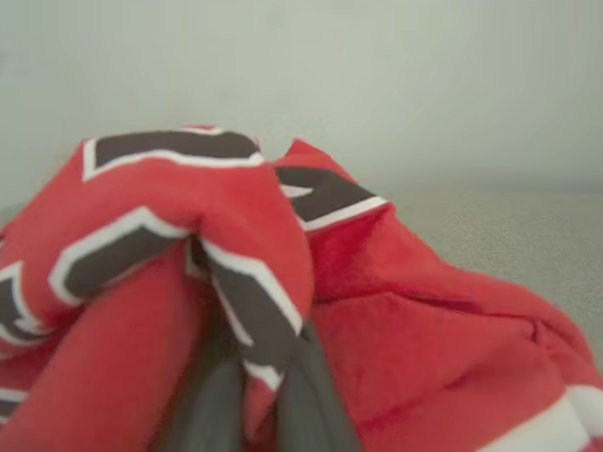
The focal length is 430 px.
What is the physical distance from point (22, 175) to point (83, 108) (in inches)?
3.72

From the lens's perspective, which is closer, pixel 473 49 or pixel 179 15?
pixel 179 15

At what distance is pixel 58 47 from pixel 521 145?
0.477 metres

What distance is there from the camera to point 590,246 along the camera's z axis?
0.306 m

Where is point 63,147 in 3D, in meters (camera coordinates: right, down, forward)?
(-0.209, -0.070, 0.367)

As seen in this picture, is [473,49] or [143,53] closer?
[143,53]

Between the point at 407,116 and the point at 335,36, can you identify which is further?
the point at 407,116

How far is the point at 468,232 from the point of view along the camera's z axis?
272 mm

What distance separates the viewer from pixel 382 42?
14.80 inches

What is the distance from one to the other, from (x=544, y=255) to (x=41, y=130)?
396 mm

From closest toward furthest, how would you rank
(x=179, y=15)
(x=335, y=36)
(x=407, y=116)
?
1. (x=179, y=15)
2. (x=335, y=36)
3. (x=407, y=116)

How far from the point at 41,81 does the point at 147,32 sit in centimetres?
9.3

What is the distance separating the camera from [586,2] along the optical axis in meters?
0.392

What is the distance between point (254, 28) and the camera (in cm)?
34.0

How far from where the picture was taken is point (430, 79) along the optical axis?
413 mm

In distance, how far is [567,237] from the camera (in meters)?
0.305

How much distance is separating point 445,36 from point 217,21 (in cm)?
19.7

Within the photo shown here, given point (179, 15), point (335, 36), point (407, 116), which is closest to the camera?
point (179, 15)

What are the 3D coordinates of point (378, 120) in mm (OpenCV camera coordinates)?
(77, -105, 434)

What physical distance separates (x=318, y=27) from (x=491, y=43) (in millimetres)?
165

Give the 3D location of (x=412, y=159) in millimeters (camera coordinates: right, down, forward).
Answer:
(123, -74, 483)

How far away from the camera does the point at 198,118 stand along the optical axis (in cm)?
38.3

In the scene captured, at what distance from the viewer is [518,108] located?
46.5 cm
